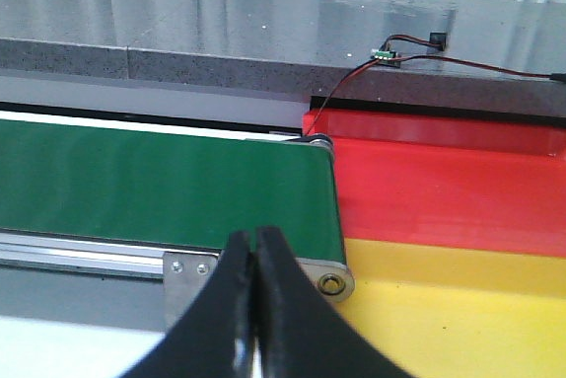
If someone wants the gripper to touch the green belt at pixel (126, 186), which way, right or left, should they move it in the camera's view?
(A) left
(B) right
(A) left
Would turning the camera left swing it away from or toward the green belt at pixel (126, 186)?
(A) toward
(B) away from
(A) toward
